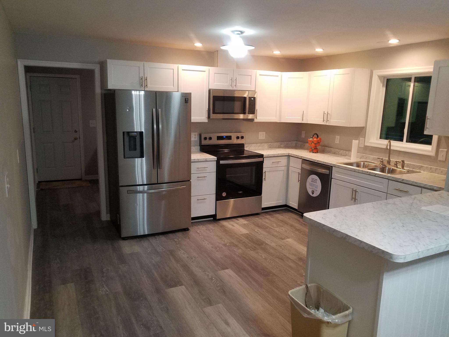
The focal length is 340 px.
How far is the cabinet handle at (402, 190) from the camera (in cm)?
350.1
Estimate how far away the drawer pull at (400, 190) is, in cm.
350.1
